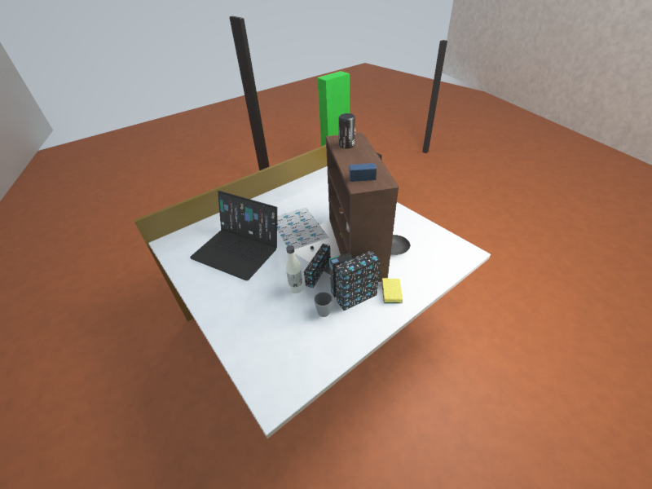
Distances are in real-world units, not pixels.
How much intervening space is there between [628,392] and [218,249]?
2.163m

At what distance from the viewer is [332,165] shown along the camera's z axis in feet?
5.038

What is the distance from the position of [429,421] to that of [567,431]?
631 millimetres

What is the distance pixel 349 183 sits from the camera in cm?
115.4

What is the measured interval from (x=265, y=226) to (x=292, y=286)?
36.3 centimetres

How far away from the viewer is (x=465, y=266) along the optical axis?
1.472 metres

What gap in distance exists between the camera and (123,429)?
5.412 feet

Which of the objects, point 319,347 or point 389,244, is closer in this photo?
point 319,347

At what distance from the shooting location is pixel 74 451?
5.190 ft

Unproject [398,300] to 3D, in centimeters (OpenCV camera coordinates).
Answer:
(28.9, 22.1, 131.8)

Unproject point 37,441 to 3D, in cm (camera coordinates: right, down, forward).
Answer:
(-140.4, 95.9, 162.4)

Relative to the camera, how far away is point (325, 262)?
1480mm

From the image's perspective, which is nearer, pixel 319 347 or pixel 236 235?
pixel 319 347

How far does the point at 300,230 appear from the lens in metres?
1.710

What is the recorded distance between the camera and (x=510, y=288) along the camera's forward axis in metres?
2.210

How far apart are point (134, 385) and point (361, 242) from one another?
1.515m

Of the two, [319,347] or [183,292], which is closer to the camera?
[319,347]

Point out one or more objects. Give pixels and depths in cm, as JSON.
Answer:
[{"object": "sponge", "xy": [392, 291], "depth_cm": 134.5}, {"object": "cup", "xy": [323, 301], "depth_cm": 131.6}, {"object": "box", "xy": [357, 279], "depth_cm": 123.9}]
